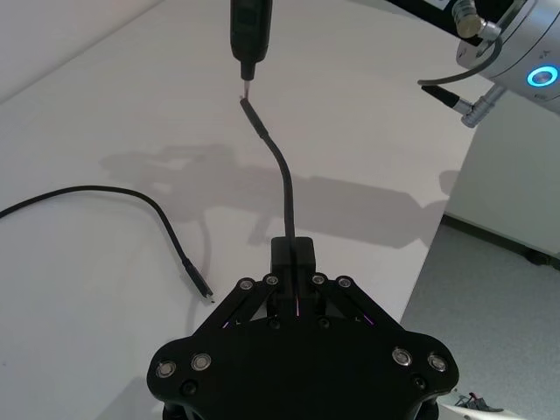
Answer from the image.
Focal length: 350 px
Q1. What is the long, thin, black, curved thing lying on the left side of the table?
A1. A black cable

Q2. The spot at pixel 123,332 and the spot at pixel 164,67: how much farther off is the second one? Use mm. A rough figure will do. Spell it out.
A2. two hundred twenty-four millimetres

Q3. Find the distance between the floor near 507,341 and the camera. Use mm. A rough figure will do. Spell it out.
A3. nine hundred sixty-seven millimetres

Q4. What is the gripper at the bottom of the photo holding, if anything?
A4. A black cable

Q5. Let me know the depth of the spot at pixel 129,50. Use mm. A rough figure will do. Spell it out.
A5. four hundred ninety-seven millimetres

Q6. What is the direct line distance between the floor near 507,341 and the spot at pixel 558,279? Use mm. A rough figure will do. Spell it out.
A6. three hundred thirty-two millimetres

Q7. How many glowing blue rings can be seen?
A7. One

